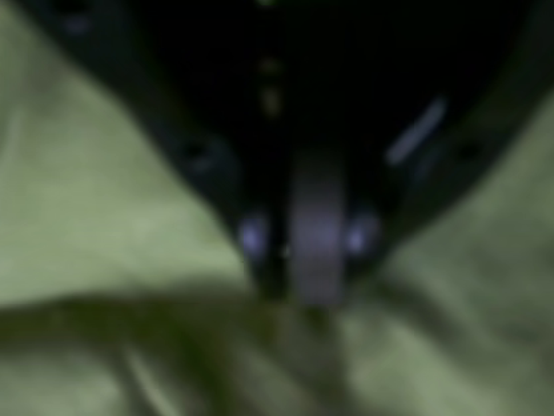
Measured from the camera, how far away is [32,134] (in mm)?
121

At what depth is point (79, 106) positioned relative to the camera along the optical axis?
0.118 metres

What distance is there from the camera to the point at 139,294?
12.3cm

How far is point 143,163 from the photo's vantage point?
4.59 inches

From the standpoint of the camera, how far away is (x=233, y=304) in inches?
4.66

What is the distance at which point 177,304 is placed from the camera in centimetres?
12.1
